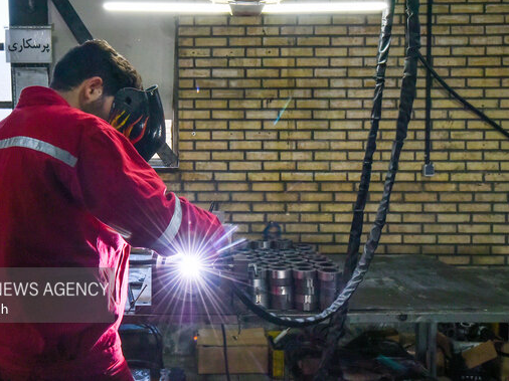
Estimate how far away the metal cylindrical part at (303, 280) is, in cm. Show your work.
Edge pixels: (304, 267), (304, 294)
Physical size ≈ 15.2 cm
Size in the image = 294 - 267 = 27 px
Focal length ≈ 420 px
Depth = focal length * physical size / size in the image = 420 * 15.2 / 27 = 236.4 cm
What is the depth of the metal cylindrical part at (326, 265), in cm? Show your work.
Edge pixels: (313, 265), (335, 264)
Physical size ≈ 13.3 cm
Size in the image = sqrt((335 - 313)^2 + (265 - 264)^2) = 22 px
Depth = focal length * physical size / size in the image = 420 * 13.3 / 22 = 253.9 cm
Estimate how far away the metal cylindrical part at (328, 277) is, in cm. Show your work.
Edge pixels: (317, 276), (340, 276)
Physical size ≈ 12.5 cm
Size in the image = 340 - 317 = 23 px
Depth = focal length * physical size / size in the image = 420 * 12.5 / 23 = 228.3 cm
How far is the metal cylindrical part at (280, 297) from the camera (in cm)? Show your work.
Edge pixels: (281, 285), (281, 310)
Physical size ≈ 13.9 cm
Size in the image = 310 - 285 = 25 px
Depth = focal length * physical size / size in the image = 420 * 13.9 / 25 = 233.5 cm
